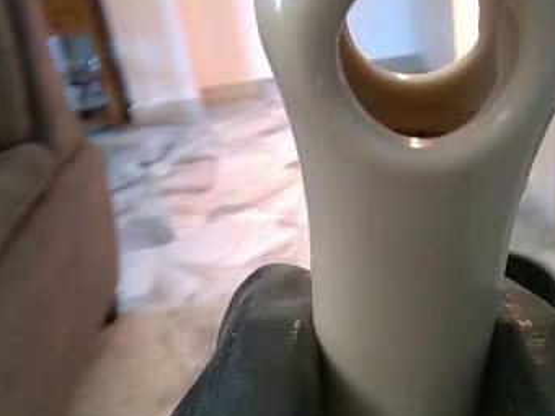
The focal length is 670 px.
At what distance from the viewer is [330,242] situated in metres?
0.07

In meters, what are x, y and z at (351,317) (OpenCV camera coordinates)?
(0.008, 0.011, 0.067)

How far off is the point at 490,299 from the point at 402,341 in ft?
0.04

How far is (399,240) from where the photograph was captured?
6.3 cm

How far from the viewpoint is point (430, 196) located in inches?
2.38

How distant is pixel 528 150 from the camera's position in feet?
0.21

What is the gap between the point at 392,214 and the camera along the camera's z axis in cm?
6.2

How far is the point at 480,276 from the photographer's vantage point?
0.220ft

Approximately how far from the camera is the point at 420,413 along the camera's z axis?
0.235ft

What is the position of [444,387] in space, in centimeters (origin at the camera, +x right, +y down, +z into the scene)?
(1.8, 2.0, 7.1)

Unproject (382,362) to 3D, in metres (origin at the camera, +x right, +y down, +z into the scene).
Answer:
(0.011, 0.016, 0.069)

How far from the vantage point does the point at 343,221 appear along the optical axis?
65 millimetres

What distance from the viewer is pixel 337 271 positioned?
6.8 centimetres
